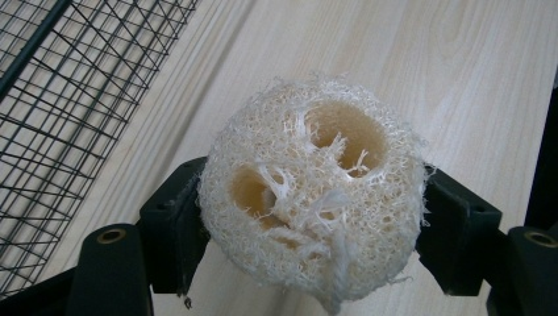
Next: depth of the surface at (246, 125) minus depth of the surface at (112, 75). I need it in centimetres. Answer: -11
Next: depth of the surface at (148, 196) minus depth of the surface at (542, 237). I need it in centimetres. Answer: 11
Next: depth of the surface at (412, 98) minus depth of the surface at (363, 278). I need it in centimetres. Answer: 12
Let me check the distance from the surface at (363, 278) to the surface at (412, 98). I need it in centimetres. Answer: 15
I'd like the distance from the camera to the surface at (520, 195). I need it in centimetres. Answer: 17
